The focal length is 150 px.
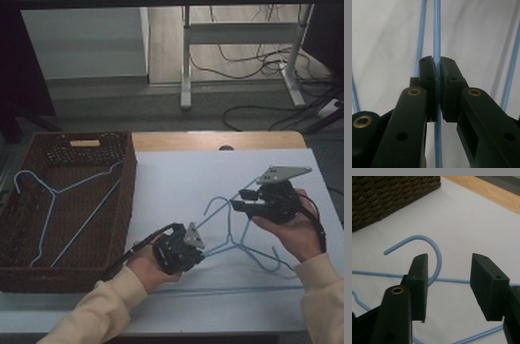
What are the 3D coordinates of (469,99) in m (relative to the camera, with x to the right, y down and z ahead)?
(0.016, 0.008, 0.075)

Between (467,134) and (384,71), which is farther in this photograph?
(384,71)

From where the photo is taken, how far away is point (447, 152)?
0.13m

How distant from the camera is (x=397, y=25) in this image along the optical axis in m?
0.16

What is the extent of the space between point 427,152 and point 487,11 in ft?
0.52

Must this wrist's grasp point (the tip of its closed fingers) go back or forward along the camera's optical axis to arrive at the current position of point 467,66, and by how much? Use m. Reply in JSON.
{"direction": "forward", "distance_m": 0.046}

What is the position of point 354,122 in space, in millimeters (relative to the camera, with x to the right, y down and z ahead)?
(-33, 16, 60)

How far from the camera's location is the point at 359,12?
0.545 ft

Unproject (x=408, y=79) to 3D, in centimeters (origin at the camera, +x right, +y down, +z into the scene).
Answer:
(-2.7, -0.4, 14.8)

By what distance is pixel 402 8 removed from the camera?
0.17 meters

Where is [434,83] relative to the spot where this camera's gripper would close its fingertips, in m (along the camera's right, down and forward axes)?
(0.001, 0.004, -0.019)

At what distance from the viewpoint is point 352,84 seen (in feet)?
0.47

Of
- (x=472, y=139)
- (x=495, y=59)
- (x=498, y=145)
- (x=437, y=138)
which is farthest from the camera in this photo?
(x=495, y=59)

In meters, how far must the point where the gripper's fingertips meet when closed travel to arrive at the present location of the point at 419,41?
0.07

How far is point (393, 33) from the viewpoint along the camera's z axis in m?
0.16

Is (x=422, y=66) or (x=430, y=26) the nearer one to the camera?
(x=422, y=66)

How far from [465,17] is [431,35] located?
0.04 meters

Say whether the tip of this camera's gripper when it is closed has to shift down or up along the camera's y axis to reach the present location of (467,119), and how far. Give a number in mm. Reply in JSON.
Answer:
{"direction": "down", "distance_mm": 23}

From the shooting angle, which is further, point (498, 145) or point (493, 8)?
point (493, 8)

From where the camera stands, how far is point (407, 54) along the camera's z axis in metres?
0.15

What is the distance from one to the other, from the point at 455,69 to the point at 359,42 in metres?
0.12

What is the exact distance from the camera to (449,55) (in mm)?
156

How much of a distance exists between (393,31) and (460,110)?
12.0 cm

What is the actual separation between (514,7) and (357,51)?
179 mm

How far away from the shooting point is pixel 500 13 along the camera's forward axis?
0.17 m

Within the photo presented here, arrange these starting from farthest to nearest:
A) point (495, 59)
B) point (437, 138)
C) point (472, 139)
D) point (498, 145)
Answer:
point (495, 59) > point (437, 138) > point (472, 139) > point (498, 145)

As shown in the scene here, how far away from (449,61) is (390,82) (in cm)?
6.6
